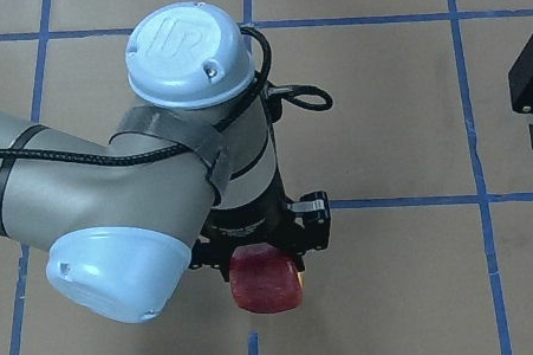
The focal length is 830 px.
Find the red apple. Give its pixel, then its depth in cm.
(264, 278), 75.3 cm
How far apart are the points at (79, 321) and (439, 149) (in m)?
0.425
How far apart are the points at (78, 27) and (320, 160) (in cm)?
34.0
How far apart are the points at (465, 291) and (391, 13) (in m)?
0.350
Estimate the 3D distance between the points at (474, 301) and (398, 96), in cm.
25.1
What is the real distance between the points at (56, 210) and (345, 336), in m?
0.416
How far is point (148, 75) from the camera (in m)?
0.495
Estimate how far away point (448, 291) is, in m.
0.834
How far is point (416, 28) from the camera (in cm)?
96.3
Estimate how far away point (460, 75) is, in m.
0.938
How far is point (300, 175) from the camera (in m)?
0.898
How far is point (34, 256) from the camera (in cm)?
87.3
